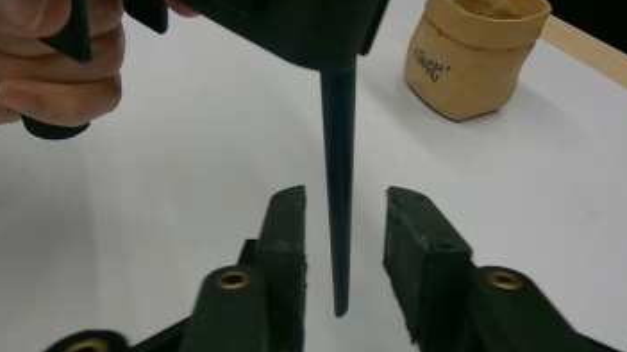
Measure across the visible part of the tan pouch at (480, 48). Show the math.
Actual size ~ 7.5 cm
Edges: (420, 21), (521, 67)
Size in the image = sqrt((521 - 420)**2 + (67 - 21)**2) = 111 px
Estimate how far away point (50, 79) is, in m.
0.143
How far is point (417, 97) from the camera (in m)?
0.304
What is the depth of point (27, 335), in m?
0.171
